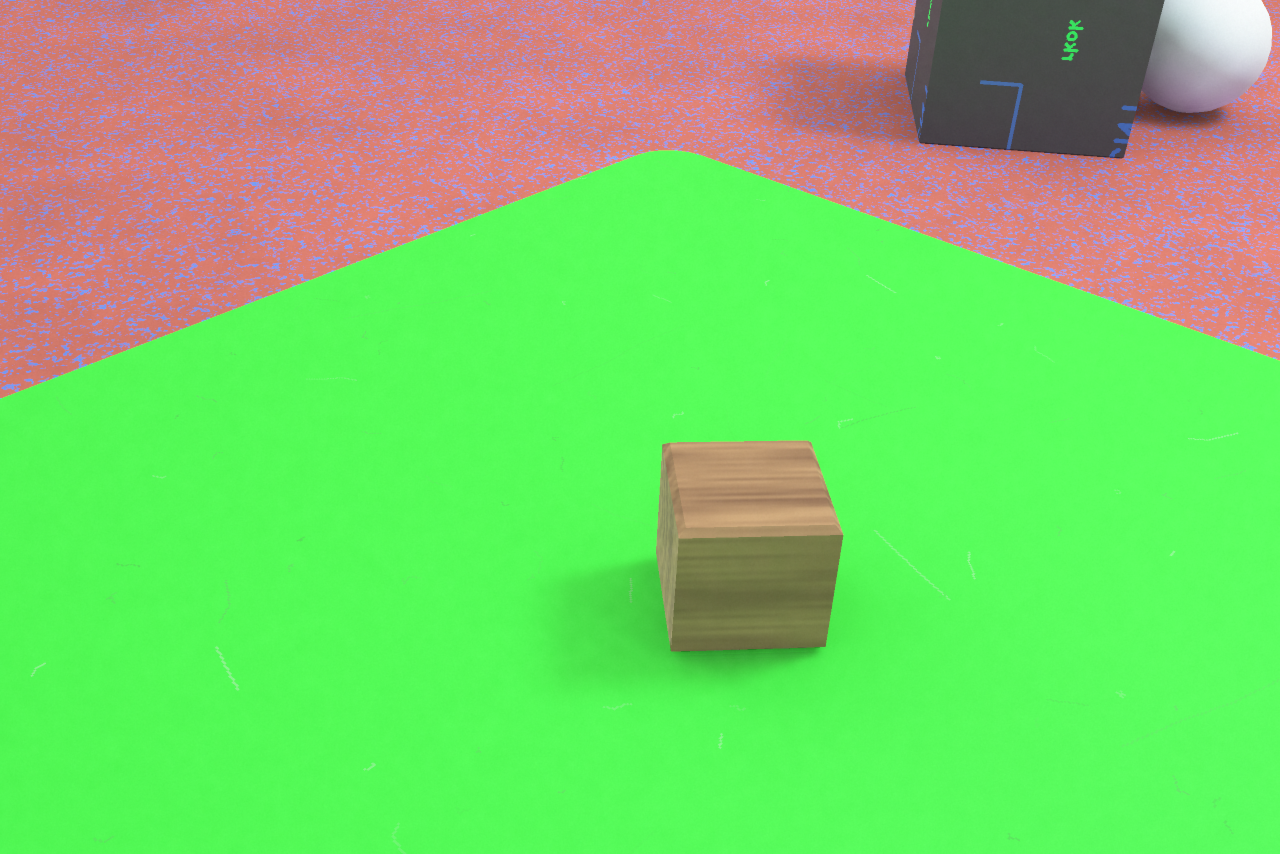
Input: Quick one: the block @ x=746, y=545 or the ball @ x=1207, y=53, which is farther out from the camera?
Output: The ball.
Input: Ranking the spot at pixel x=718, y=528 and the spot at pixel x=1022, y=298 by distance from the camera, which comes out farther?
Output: The spot at pixel x=1022, y=298.
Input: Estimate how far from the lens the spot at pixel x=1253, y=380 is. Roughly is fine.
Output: About 0.37 metres.
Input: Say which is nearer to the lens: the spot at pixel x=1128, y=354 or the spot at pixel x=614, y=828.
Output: The spot at pixel x=614, y=828.
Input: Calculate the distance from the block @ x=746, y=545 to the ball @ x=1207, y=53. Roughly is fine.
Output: About 0.39 metres.
